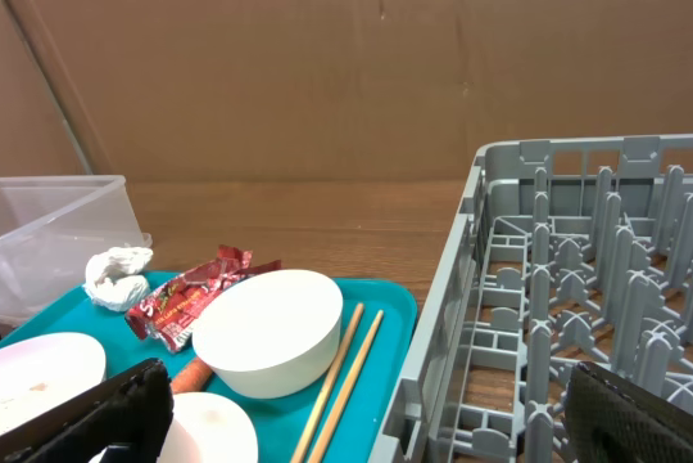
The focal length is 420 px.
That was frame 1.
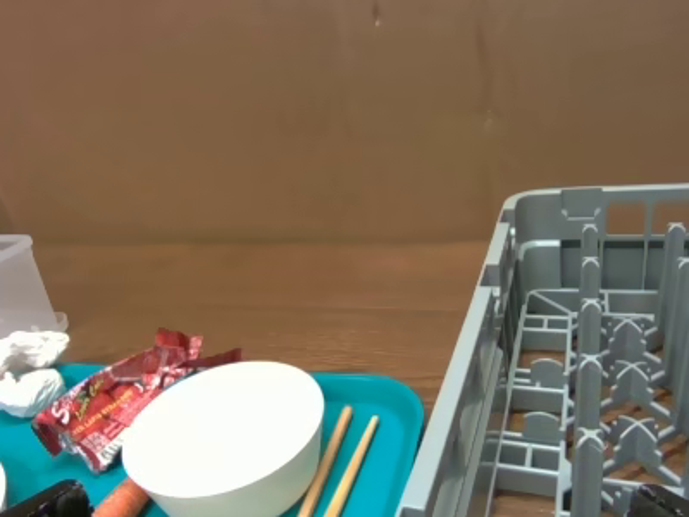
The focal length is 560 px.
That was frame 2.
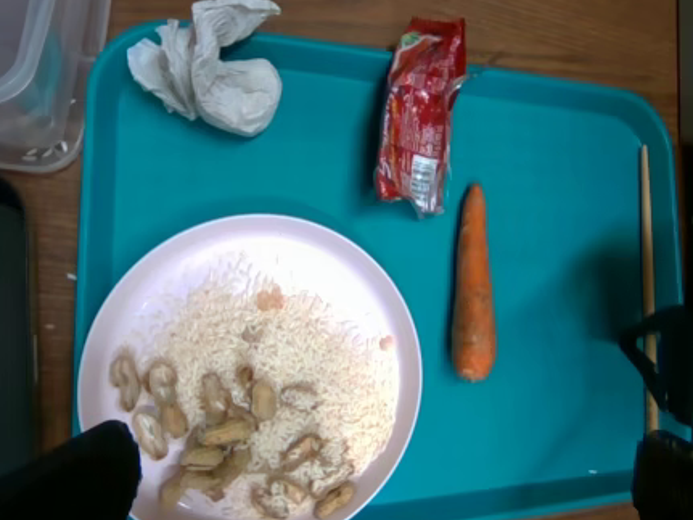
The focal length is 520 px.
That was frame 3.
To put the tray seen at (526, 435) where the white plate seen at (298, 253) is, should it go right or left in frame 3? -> left
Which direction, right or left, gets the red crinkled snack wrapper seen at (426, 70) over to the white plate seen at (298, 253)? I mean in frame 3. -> left
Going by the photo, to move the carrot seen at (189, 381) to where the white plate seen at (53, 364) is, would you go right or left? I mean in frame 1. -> left
